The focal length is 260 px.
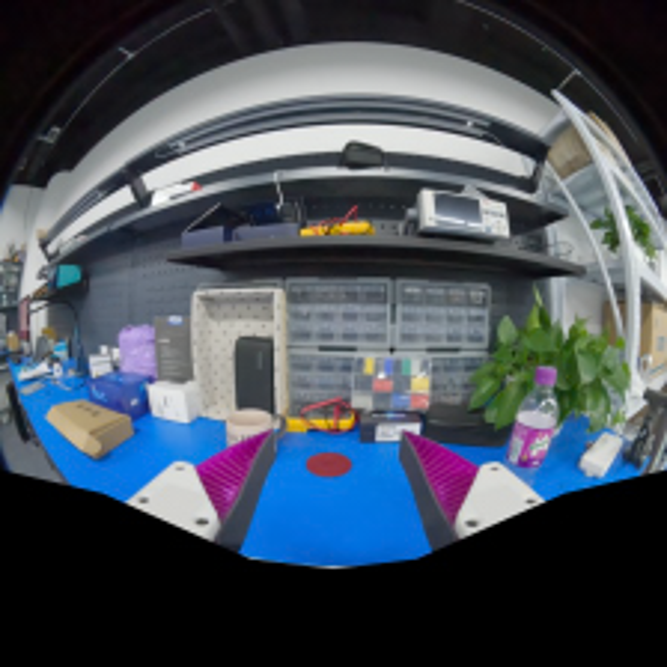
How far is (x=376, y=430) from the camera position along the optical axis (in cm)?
54.7

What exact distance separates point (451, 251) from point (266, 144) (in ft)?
2.641

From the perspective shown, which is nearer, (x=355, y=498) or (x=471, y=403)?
(x=355, y=498)

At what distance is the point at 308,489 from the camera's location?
1.245ft

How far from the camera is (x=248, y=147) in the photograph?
31.23 inches

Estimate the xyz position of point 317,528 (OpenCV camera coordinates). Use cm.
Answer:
(-2.4, 27.2, 28.5)

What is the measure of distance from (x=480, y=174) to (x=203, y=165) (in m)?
1.120

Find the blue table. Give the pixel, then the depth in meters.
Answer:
(334, 513), 0.319 meters

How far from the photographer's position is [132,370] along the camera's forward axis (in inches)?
25.95

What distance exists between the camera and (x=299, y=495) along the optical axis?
1.186 ft

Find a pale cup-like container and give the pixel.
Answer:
(248, 427)

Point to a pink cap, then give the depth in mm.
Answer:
(546, 373), 216 mm

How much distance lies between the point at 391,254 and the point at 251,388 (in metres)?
0.486

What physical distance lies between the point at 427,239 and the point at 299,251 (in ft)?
0.997

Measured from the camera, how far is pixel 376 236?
0.509 meters

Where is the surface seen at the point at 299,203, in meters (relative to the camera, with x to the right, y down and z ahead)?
(-0.102, -0.373, 0.687)

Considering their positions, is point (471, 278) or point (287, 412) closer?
point (287, 412)

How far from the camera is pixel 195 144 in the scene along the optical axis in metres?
0.694

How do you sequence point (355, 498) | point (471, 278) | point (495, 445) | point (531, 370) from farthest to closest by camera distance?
point (471, 278)
point (495, 445)
point (531, 370)
point (355, 498)

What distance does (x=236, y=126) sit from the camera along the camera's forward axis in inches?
25.58

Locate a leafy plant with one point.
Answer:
[567,358]
